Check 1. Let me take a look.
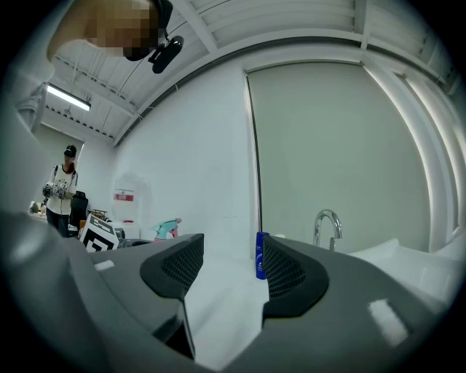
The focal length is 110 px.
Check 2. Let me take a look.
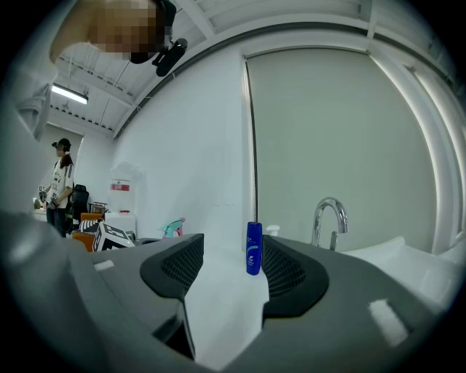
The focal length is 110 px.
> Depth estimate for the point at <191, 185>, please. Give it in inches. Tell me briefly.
Estimated at 22.3 in.
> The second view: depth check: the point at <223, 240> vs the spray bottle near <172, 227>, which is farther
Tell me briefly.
The point at <223, 240> is more distant.
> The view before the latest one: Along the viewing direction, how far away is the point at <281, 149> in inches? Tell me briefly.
The camera is 24.5 in from the point at <281, 149>.
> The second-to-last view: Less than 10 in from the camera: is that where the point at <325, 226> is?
no
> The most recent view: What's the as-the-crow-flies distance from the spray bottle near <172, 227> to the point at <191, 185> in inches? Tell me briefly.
I'd say 13.1 in.
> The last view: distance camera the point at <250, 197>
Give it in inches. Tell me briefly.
Roughly 20.1 in from the viewpoint.
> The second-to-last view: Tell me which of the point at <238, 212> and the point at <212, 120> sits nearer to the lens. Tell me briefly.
The point at <238, 212> is closer.
